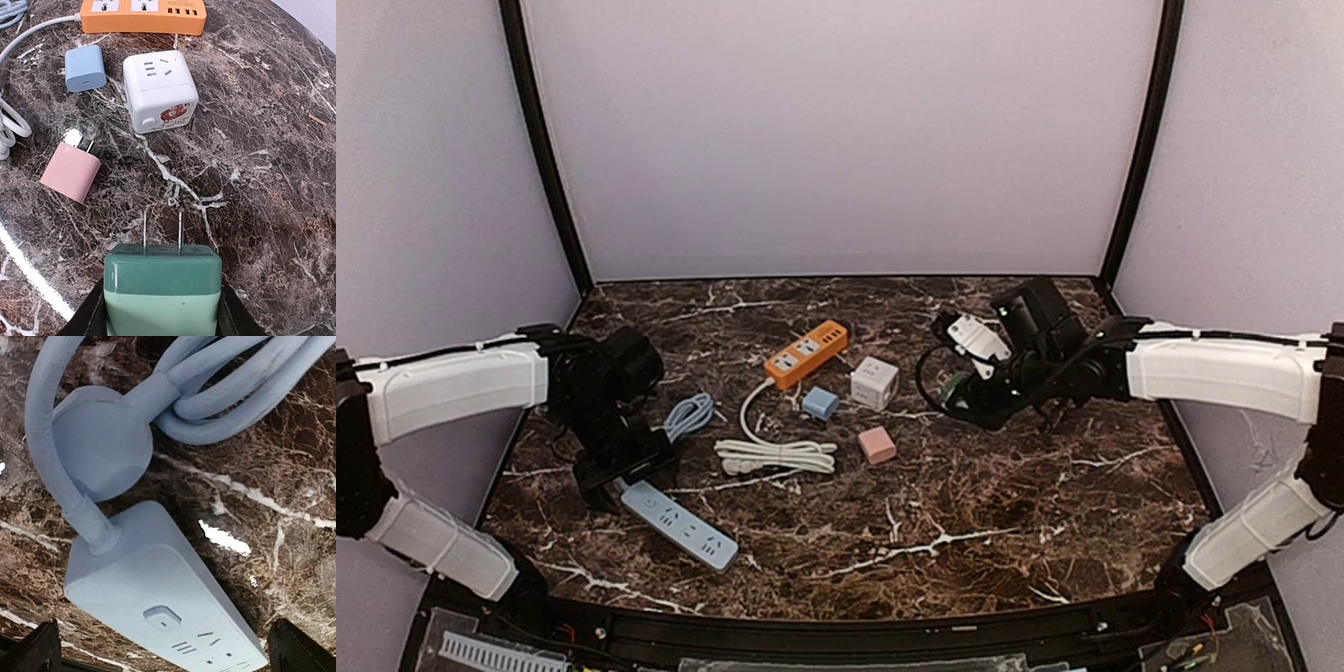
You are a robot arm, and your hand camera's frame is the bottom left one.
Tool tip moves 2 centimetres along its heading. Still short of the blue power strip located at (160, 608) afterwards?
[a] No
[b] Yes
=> [a]
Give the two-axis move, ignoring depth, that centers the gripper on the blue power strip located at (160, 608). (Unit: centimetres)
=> Left by 0.3 centimetres and up by 0.8 centimetres
